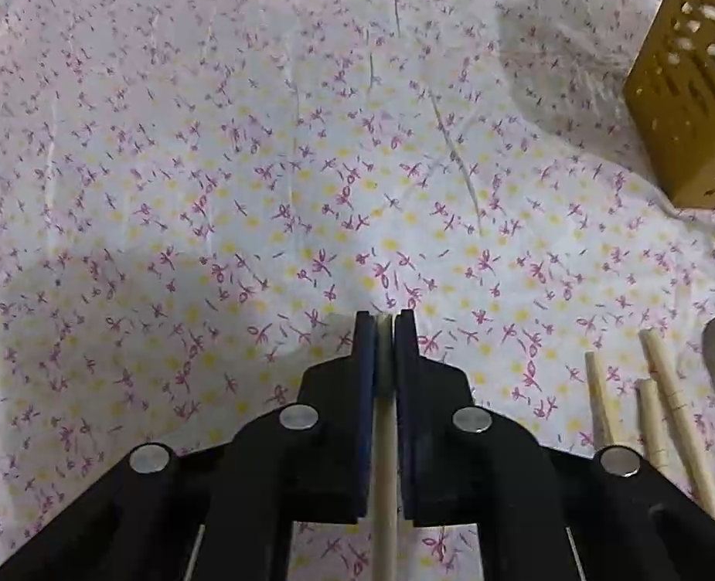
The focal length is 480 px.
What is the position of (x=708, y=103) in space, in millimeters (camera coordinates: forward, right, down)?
(134, 133, -65)

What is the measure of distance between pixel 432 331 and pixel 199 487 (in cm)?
9.5

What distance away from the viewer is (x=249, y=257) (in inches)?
6.43

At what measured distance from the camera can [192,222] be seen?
16.9 cm

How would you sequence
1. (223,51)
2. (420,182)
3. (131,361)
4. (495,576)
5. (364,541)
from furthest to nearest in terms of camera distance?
(223,51), (420,182), (131,361), (364,541), (495,576)

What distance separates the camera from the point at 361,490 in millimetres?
73

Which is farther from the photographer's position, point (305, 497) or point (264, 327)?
point (264, 327)

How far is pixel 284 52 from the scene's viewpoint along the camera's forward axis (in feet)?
0.671

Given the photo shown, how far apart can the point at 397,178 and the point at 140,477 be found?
138 mm

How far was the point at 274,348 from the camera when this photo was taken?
151mm

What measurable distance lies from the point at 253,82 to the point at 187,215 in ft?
0.239

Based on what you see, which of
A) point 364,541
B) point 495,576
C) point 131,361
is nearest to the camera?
point 495,576

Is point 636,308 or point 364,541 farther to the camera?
point 636,308

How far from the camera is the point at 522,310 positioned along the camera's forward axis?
0.153 metres

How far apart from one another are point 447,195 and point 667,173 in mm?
100

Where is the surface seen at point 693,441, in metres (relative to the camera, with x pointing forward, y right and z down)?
(0.130, 0.114, 0.058)

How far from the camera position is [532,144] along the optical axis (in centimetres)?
18.0

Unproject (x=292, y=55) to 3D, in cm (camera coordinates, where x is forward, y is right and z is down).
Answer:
(20.4, -3.2, -10.9)

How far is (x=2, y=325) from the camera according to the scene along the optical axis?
154 mm

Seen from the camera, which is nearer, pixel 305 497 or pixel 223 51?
pixel 305 497

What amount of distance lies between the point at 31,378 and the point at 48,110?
0.453 feet

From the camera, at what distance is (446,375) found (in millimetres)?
98
